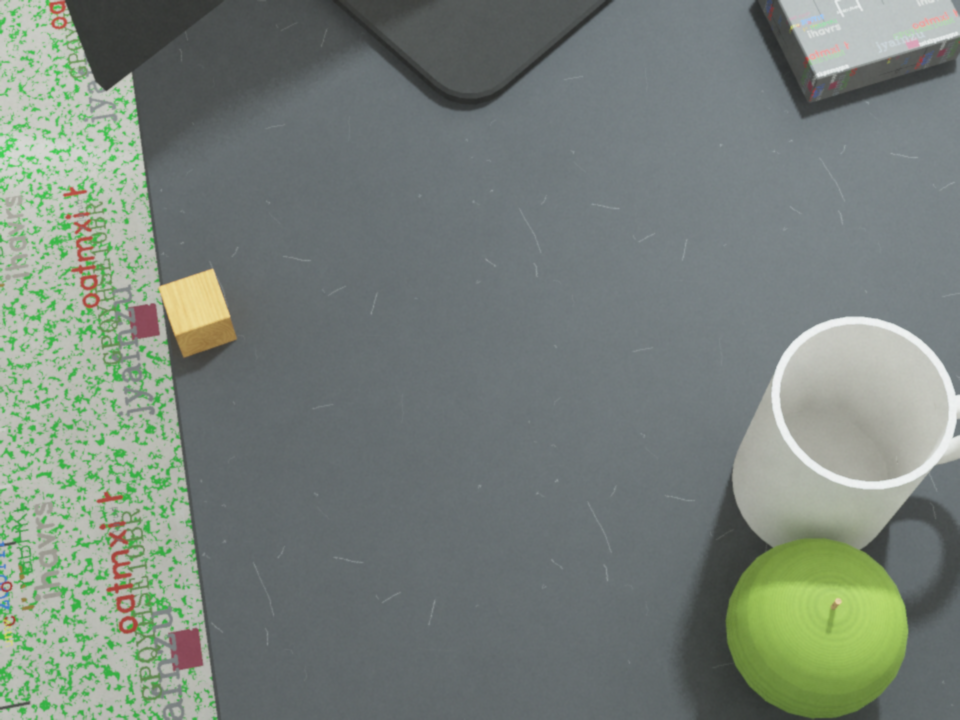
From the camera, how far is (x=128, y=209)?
1.654 meters

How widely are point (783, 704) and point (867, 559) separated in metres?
0.074

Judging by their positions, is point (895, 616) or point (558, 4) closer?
point (895, 616)

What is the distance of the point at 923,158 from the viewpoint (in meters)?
0.870

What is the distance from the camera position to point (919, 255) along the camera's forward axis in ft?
2.780

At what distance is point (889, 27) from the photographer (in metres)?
0.872

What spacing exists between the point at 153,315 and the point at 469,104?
801mm

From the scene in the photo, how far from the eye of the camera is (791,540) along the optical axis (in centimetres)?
76.5

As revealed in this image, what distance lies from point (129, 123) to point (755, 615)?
1.152 metres

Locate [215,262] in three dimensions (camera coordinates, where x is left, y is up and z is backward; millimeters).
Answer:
(137, 50, -841)

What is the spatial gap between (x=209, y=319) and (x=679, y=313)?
9.34 inches

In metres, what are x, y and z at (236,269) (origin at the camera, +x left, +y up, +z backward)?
(0.126, 0.047, -0.840)

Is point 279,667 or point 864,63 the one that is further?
point 864,63

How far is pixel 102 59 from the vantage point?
2.394ft

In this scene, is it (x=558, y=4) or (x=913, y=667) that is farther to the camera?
(x=558, y=4)

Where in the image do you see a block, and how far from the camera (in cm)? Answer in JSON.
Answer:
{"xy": [197, 313], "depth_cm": 79.9}

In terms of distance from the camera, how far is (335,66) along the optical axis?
0.888 meters

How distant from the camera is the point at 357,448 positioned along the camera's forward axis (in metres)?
0.803
